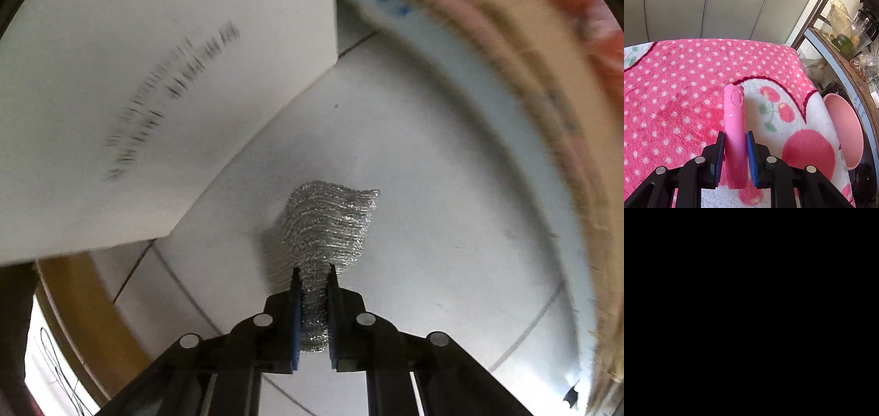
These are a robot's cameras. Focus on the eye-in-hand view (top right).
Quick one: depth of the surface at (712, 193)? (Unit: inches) 4.3 inches
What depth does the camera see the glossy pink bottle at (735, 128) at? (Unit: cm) 12.1 centimeters
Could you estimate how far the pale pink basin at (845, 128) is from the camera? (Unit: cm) 37.3 centimeters
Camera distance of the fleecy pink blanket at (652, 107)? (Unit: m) 0.126 meters
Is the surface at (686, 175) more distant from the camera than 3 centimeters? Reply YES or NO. YES
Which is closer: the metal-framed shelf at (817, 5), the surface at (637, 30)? the metal-framed shelf at (817, 5)
